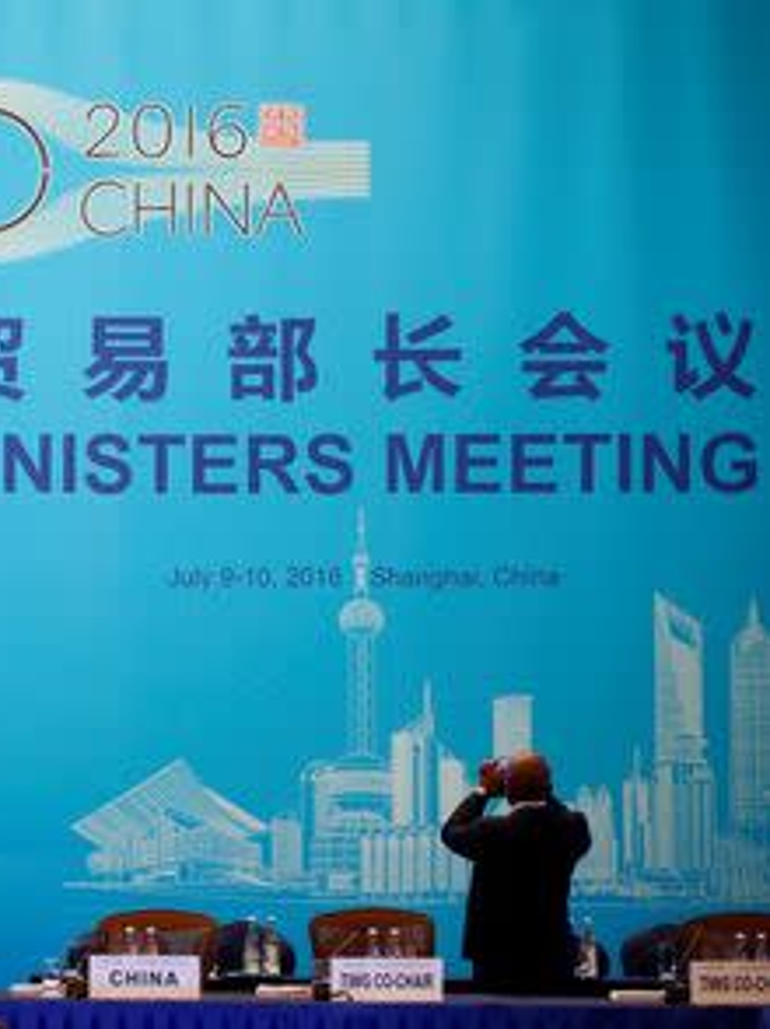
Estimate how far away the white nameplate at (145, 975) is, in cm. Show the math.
Opposite edges: (86, 977), (202, 977)
Actual size ≈ 29.4 cm
Size in pixels = 202 - 86 = 116 px
Focal length ≈ 5640 px
Depth = focal length * actual size / size in pixels = 5640 * 29.4 / 116 = 1429.4 cm
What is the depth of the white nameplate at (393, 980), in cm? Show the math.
Opposite edges: (327, 980), (444, 981)
Actual size ≈ 29.5 cm
Size in pixels = sqrt((444 - 327)^2 + (981 - 980)^2) = 117 px
Depth = focal length * actual size / size in pixels = 5640 * 29.5 / 117 = 1422.1 cm
